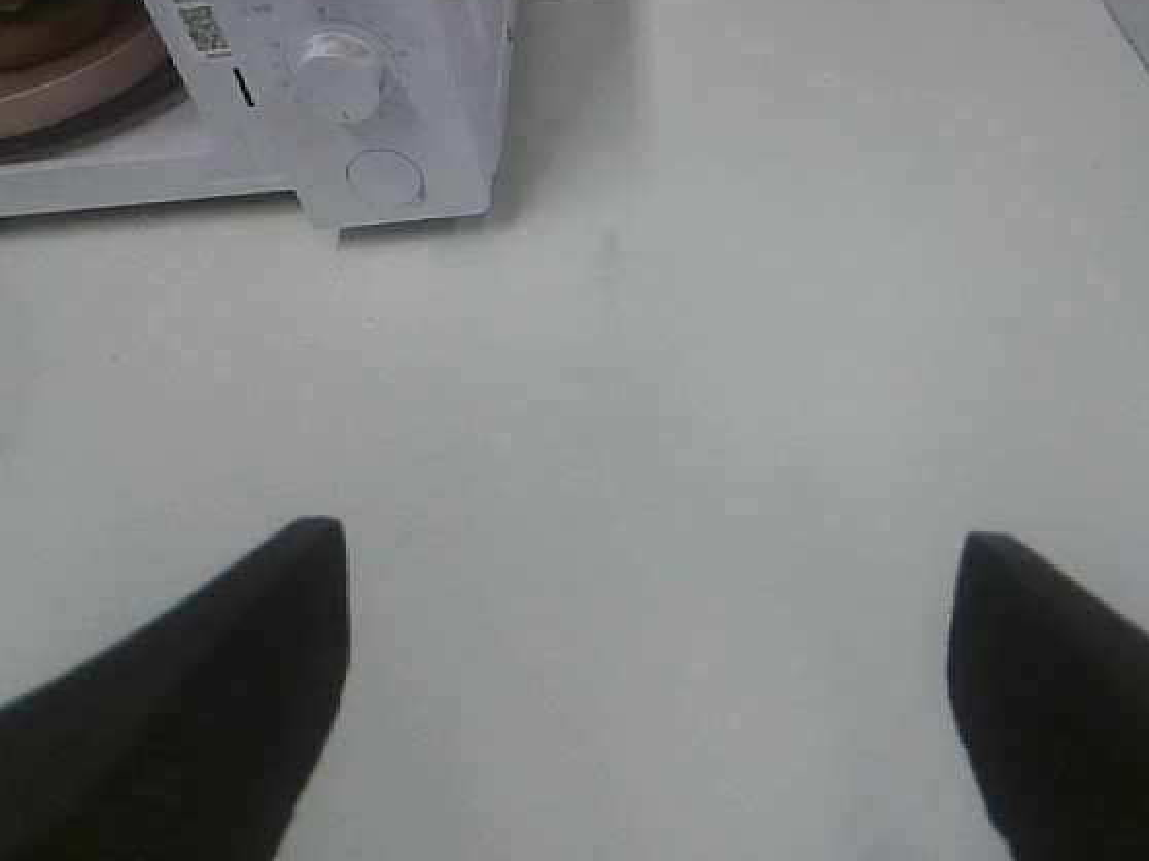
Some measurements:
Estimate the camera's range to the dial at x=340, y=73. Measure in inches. In this image, the depth of the dial at x=340, y=73 is roughly 17.3 in.
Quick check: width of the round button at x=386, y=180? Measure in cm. Side to side, the width of the round button at x=386, y=180 is about 3.5 cm.
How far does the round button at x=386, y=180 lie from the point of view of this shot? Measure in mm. The round button at x=386, y=180 appears at a camera distance of 499 mm.
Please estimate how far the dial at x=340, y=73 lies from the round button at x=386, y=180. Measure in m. The dial at x=340, y=73 and the round button at x=386, y=180 sit about 0.070 m from each other.
